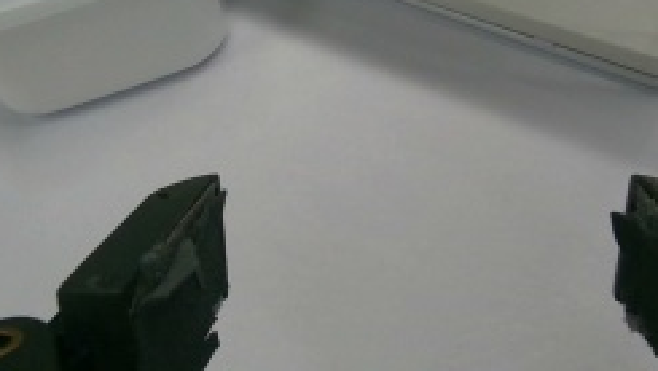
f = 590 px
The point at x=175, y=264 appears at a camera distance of 0.080 m.
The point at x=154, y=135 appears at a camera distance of 0.273 m.
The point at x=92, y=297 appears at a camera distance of 0.068 m.
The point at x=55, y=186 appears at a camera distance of 0.266 m.
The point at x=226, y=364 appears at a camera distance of 0.202 m.
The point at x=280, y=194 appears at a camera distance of 0.240 m.
